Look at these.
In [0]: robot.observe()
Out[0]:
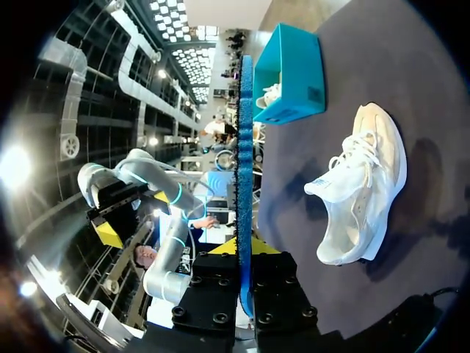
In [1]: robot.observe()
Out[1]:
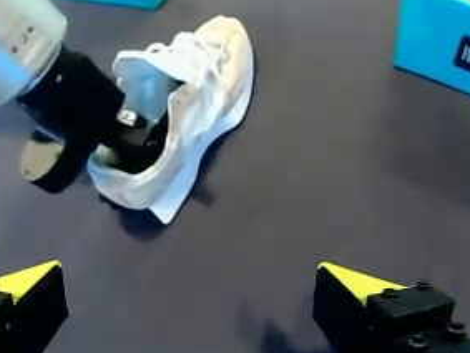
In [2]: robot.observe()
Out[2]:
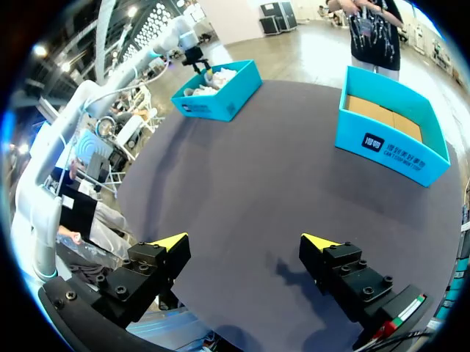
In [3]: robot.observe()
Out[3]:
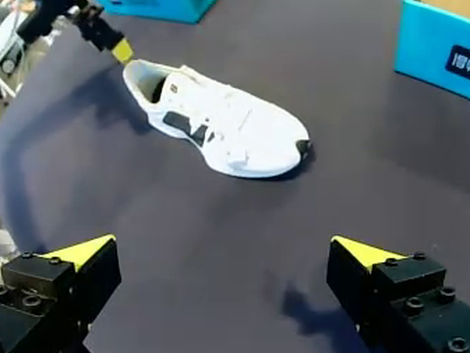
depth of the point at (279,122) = 35.7 centimeters
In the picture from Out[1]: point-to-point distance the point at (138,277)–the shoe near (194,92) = 23.0 centimeters
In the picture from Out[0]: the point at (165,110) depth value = 656.2 centimeters
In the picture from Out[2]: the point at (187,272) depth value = 38.4 centimeters
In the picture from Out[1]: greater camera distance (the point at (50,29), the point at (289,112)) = the point at (289,112)
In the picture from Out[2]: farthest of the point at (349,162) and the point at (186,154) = the point at (186,154)
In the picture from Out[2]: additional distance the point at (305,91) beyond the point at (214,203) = 8.2 centimeters
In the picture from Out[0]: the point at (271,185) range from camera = 81.9 centimeters
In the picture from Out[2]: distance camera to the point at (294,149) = 44.0 centimeters
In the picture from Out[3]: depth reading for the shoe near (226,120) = 37.5 centimeters
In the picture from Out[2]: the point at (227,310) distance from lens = 29.8 centimeters
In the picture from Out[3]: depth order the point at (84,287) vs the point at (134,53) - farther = the point at (134,53)
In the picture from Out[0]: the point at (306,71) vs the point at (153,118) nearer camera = the point at (306,71)
